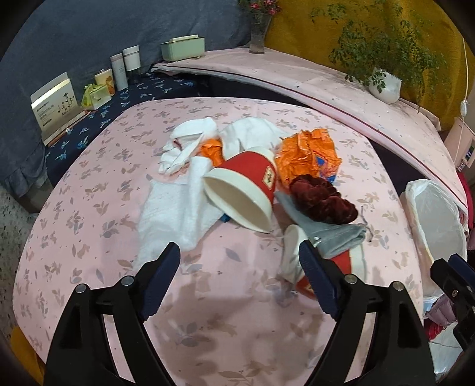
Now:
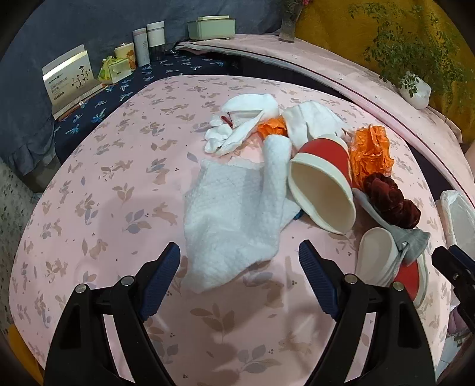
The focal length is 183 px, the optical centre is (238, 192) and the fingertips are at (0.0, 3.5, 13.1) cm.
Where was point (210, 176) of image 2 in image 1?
[154, 192]
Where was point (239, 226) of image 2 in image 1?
[175, 228]
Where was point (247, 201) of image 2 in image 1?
[181, 209]
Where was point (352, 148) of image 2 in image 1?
[277, 156]
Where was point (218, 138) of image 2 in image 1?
[169, 160]
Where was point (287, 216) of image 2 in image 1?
[210, 219]
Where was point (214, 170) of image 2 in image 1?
[157, 188]
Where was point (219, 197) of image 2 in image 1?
[161, 207]
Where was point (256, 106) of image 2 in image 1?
[197, 130]
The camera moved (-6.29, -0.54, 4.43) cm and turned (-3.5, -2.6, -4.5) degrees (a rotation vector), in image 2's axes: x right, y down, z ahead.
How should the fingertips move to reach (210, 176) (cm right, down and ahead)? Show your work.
Match in image 1: (154, 192)
Lens distortion: too large to triangulate
Estimated depth ≈ 15.8 cm
Right of the camera = (x − centre x) × depth / focal length = (210 − 238) × 15.8 / 183 = -2.4 cm
Down from the camera = (y − centre y) × depth / focal length = (176 − 192) × 15.8 / 183 = -1.4 cm
From the fingertips = (right, down, depth) − fingertips = (-2.4, -1.4, 15.8) − (0.0, 3.5, 13.1) = (-2.4, -4.9, 2.7) cm
Between the fingers? no
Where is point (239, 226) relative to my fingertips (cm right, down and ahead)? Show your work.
Match in image 1: (175, 228)
Lens distortion: too large to triangulate
Estimated depth ≈ 13.7 cm
Right of the camera = (x − centre x) × depth / focal length = (239 − 238) × 13.7 / 183 = 0.1 cm
Down from the camera = (y − centre y) × depth / focal length = (226 − 192) × 13.7 / 183 = 2.5 cm
From the fingertips = (right, down, depth) − fingertips = (0.1, 2.5, 13.7) − (0.0, 3.5, 13.1) = (0.1, -1.0, 0.6) cm
Between the fingers? maybe
